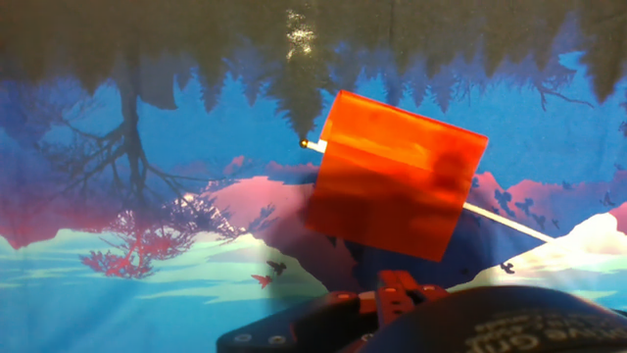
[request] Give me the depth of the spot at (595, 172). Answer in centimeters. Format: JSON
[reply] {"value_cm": 42.5}
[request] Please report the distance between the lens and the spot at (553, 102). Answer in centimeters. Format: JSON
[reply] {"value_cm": 41.3}
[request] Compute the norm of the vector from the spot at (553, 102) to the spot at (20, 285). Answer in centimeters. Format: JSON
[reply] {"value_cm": 53.9}
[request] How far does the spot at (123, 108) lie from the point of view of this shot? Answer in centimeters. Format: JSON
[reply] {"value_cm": 40.6}
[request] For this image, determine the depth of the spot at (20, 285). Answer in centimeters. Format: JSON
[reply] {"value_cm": 43.3}
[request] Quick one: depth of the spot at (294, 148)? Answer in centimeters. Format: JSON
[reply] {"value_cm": 41.4}
